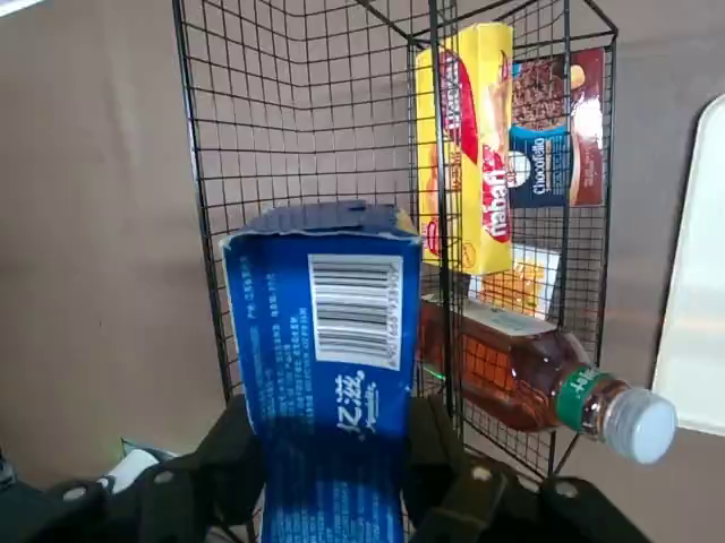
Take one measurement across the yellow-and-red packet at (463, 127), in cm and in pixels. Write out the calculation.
True size ~ 19.4 cm
Edges: (463, 270), (464, 29)
Size in pixels = sqrt((464 - 463)**2 + (270 - 29)**2) = 241 px
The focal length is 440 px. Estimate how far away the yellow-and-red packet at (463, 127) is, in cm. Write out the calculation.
Distance = focal length * true size / size in pixels = 440 * 19.4 / 241 = 35.4 cm
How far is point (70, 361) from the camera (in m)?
1.059
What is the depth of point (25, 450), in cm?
125.6
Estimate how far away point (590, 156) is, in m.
0.456
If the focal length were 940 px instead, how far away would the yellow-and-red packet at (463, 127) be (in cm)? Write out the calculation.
Distance = focal length * true size / size in pixels = 940 * 19.4 / 241 = 75.7 cm
